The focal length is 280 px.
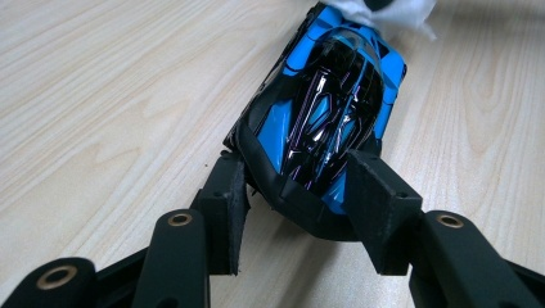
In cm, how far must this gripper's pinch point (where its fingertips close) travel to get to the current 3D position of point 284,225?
3.4

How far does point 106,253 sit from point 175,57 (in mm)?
134

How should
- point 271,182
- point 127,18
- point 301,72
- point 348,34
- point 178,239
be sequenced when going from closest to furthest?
point 178,239 → point 271,182 → point 301,72 → point 348,34 → point 127,18

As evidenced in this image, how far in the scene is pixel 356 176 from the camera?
0.287ft

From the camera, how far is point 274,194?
86mm

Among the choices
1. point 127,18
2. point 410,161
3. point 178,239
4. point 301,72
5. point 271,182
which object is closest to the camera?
point 178,239

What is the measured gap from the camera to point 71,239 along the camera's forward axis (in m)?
0.126

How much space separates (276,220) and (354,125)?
0.198 ft

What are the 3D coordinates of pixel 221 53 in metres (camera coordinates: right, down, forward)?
(-0.037, -0.073, 0.200)

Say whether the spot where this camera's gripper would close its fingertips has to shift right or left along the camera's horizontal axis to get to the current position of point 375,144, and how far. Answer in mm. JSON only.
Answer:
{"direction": "right", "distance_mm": 30}

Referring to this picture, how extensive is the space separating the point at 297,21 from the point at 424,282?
0.211m

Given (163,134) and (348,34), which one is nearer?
(348,34)

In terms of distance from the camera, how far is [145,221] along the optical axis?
13.2 cm

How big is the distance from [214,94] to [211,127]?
0.027 meters

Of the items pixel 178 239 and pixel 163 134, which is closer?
pixel 178 239

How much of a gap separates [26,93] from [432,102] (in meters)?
0.259

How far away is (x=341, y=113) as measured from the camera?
0.335ft

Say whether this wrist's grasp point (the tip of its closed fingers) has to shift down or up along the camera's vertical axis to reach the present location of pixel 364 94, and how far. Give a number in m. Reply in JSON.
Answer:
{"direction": "up", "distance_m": 0.031}

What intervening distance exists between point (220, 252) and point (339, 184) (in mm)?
47

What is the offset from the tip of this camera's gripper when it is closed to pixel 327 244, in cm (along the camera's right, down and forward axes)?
(1.6, 3.5, 1.6)

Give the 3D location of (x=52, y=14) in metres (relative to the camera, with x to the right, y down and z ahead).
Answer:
(-0.173, -0.110, 0.217)

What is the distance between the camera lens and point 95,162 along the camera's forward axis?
0.487 ft

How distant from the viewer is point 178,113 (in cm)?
16.9

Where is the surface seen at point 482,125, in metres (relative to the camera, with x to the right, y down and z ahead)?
(0.131, -0.018, 0.173)

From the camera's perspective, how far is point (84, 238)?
0.127m

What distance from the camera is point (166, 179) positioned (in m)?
0.145
